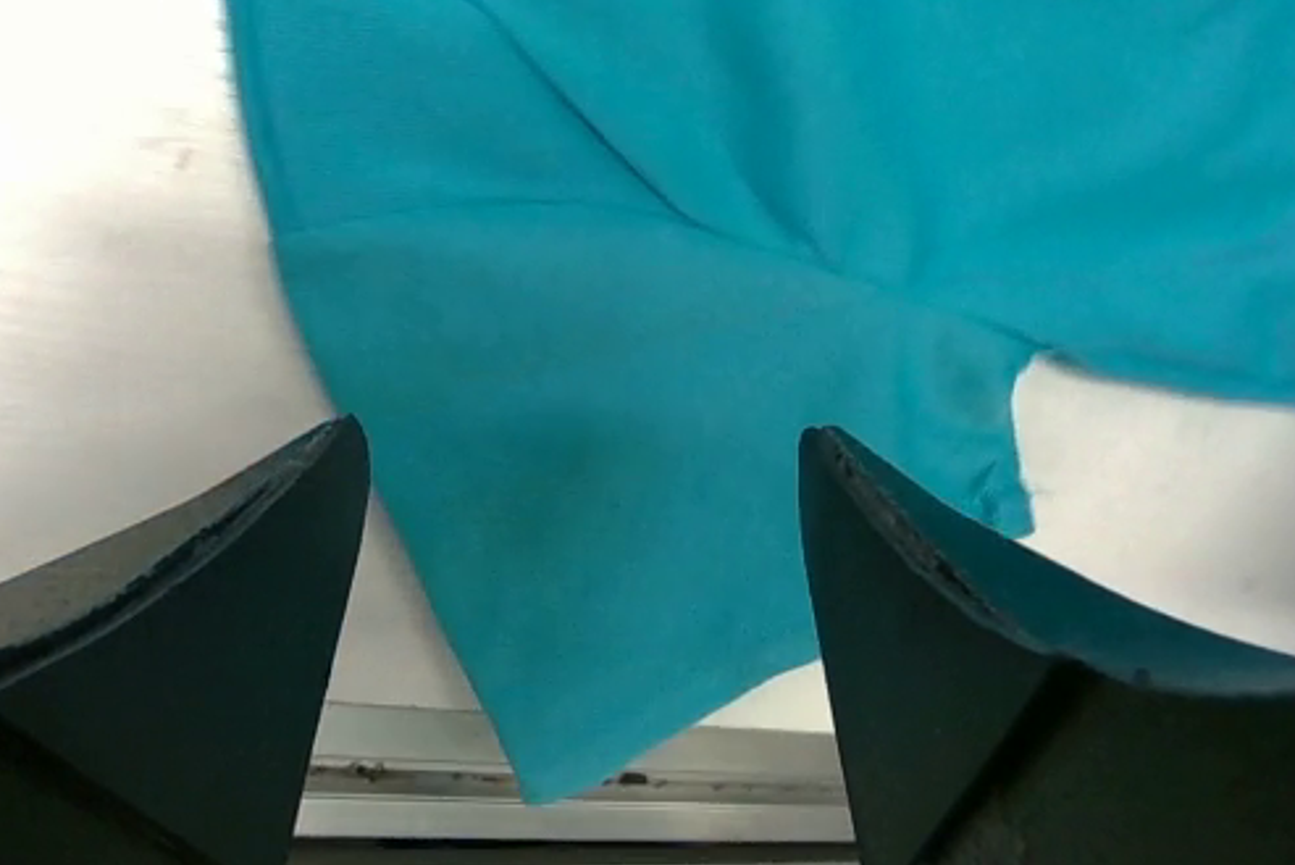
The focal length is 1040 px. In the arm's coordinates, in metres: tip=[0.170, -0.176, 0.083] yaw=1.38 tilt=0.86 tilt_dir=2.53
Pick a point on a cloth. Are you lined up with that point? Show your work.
Cloth: at (744, 59)
Where the gripper would land if it went straight down: (462, 370)
Error right in the image ≈ 0.060 m
Error up in the image ≈ 0.064 m
Image right, in the arm's axes = (cos(yaw), sin(yaw)) = (cos(1.38), sin(1.38)) = (0.190, 0.982)
Image up, in the arm's axes = (-sin(yaw), cos(yaw)) = (-0.982, 0.190)
Move = error right × image right + error up × image up = 0.060 × (0.190, 0.982) + 0.064 × (-0.982, 0.190) = (-0.051, 0.071) m
Goal = tip + move = (0.170, -0.176) + (-0.051, 0.071) = (0.119, -0.105) m
Distance to move = √((-0.051)² + 0.071²) = 0.087 m
Lined up (within 0.02 m)? 0.087 ≥ 0.02, so no
